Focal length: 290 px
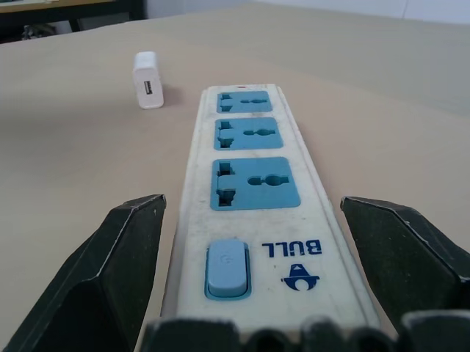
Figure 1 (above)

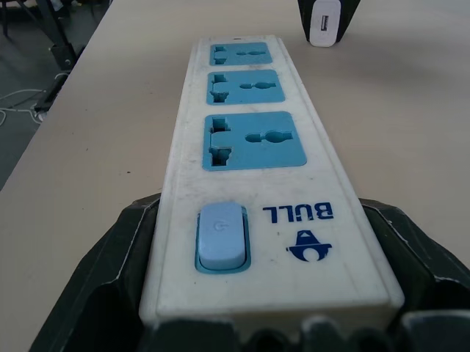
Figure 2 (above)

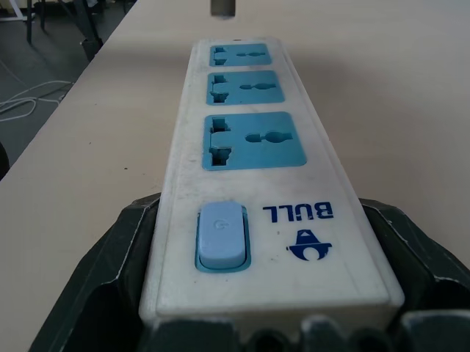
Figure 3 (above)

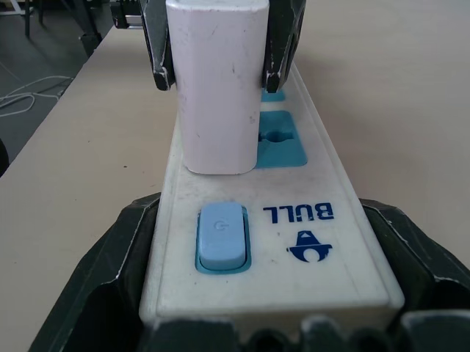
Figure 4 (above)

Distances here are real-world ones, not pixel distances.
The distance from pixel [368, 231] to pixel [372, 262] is 0.9 cm.
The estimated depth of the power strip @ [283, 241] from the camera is 7.1 cm.
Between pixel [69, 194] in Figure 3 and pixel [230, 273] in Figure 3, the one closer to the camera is pixel [230, 273] in Figure 3.
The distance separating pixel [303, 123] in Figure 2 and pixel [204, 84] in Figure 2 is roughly 5.1 cm.
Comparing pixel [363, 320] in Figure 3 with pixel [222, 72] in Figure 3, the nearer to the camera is pixel [363, 320] in Figure 3.
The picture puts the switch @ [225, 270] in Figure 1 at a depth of 7.9 cm.
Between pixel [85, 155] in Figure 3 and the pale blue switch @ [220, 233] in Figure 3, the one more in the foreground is the pale blue switch @ [220, 233] in Figure 3.
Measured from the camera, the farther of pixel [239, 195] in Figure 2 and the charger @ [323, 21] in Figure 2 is the charger @ [323, 21] in Figure 2.
